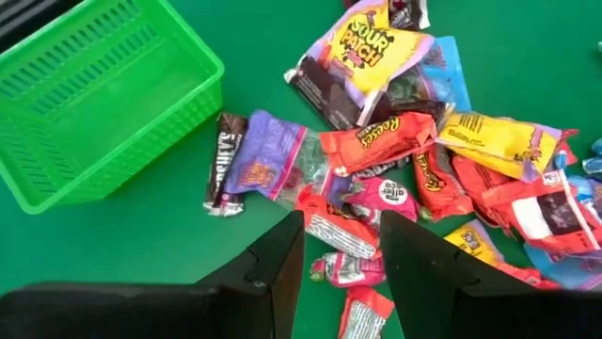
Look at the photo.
After rotating the image 180 degrees, does the purple packet near (264, 160) appear to the left of the yellow packet near (511, 145)?
no
For someone standing across from the camera and looking straight back at it, is the purple packet near (264, 160) to the left or right of the yellow packet near (511, 145)?
right
